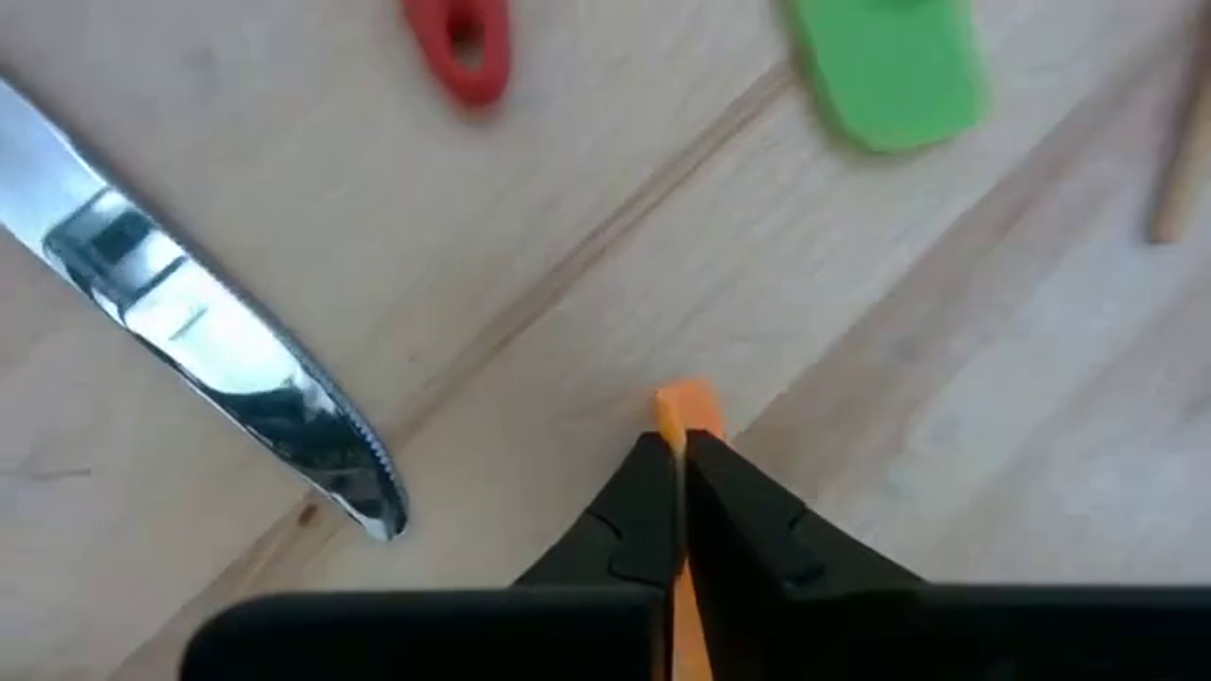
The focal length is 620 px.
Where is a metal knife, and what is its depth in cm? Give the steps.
Location: (210, 386)
Edges: (156, 355), (224, 276)
Apparent size = sqrt((224 - 156)**2 + (355 - 276)**2) = 104 px
Real size ~ 1.6 cm
Distance = focal length * real size / apparent size = 620 * 1.6 / 104 = 9.5 cm
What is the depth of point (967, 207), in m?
0.119
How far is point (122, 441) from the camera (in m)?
0.096
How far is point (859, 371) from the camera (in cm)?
11.7
